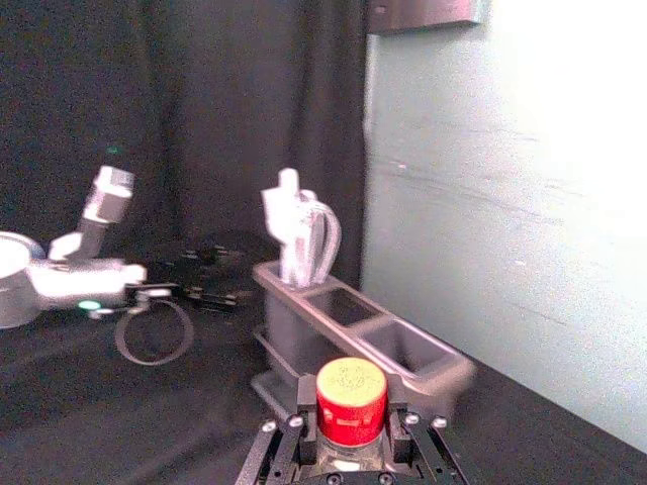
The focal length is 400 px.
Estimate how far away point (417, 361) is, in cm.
32.5
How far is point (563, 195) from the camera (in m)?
0.697
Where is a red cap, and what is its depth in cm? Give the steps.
Location: (351, 384)
Edge pixels: (351, 358), (351, 446)
Apparent size = 446 - 358 = 88 px
Real size ≈ 3.0 cm
Distance = focal length · real size / apparent size = 400 · 3.0 / 88 = 13.6 cm
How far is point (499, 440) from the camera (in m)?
0.426
